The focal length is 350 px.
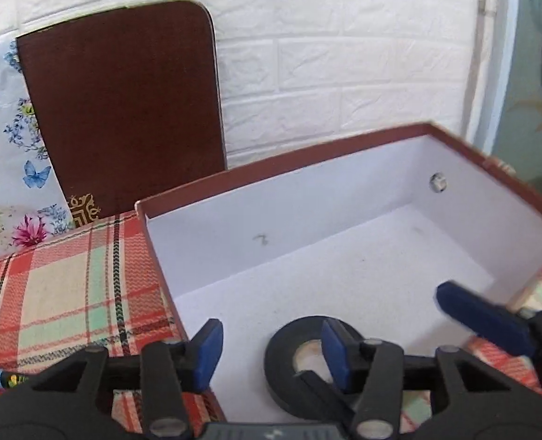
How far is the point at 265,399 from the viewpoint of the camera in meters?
0.225

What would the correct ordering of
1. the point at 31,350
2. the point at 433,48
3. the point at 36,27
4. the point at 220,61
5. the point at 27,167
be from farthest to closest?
the point at 433,48 → the point at 220,61 → the point at 27,167 → the point at 36,27 → the point at 31,350

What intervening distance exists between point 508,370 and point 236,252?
0.257 m

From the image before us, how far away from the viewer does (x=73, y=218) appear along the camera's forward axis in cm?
39.1

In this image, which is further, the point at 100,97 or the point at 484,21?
the point at 484,21

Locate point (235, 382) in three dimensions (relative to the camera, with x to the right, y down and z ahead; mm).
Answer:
(-26, 119, 236)

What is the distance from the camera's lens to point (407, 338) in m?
0.256

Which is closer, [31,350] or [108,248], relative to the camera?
[31,350]

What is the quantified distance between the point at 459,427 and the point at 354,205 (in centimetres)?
29.1

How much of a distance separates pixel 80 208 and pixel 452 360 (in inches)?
16.61

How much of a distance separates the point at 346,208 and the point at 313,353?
0.469ft

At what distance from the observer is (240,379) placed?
238 mm

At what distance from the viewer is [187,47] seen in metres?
0.346

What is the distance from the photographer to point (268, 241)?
11.85 inches

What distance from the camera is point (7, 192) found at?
331 millimetres

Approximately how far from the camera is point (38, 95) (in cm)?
29.9

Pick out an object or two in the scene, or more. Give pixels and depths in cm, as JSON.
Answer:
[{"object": "dark brown board", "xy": [125, 106], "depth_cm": 35.2}, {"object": "open red-brown box", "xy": [280, 167], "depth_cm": 26.7}, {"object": "white brick wall", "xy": [327, 36], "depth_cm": 42.1}, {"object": "plaid tablecloth", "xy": [46, 279], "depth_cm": 31.6}]

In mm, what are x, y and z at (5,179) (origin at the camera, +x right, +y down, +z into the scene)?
(-309, -54, 323)
